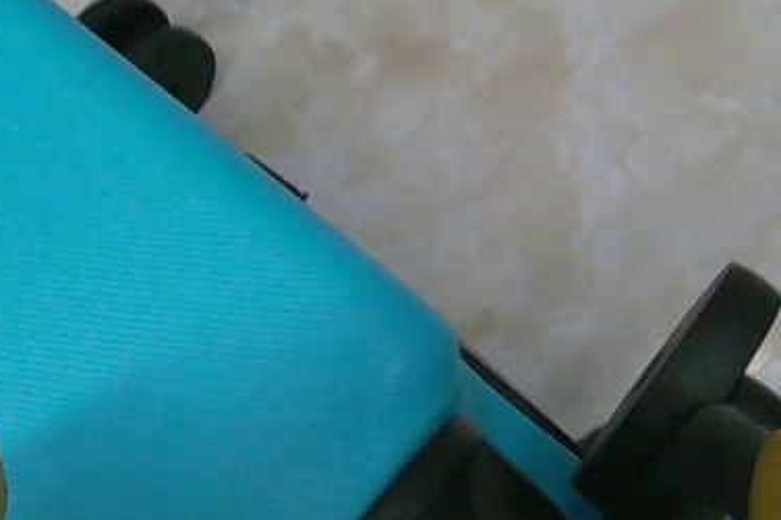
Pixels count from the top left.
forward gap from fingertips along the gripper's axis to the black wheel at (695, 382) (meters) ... 0.050
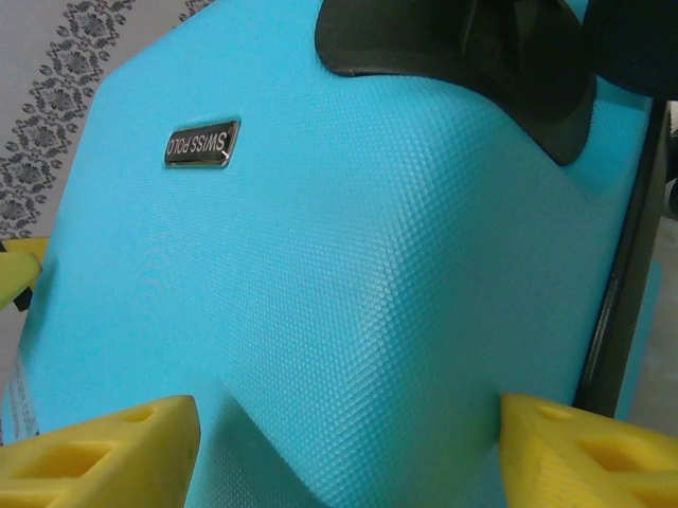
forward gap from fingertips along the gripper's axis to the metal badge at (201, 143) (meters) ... 0.076
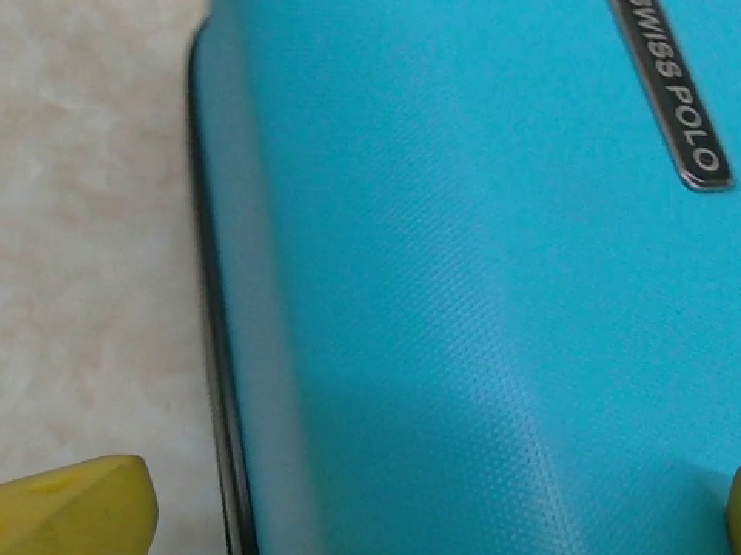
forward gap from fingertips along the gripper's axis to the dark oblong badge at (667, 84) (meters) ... 0.076
